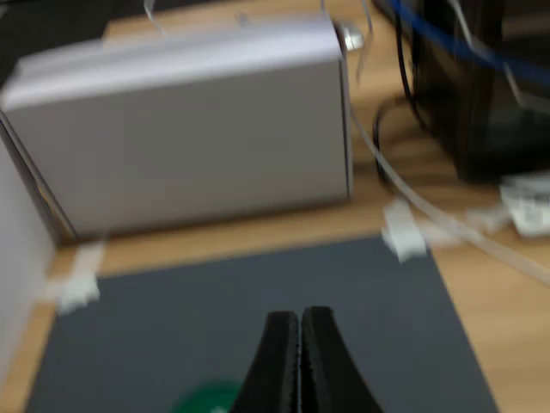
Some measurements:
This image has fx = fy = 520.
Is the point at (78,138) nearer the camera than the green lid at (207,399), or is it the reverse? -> The green lid at (207,399) is closer to the camera.
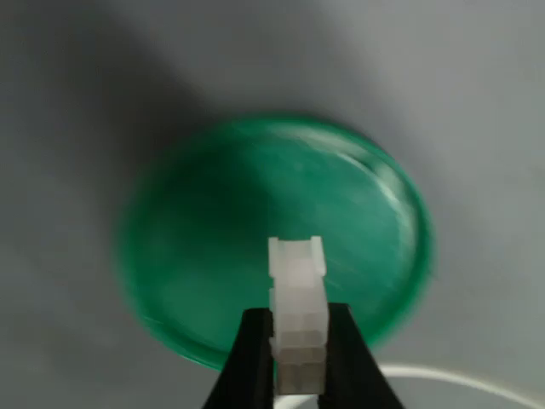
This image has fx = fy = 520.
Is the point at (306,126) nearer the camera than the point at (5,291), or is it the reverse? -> The point at (306,126) is closer to the camera.
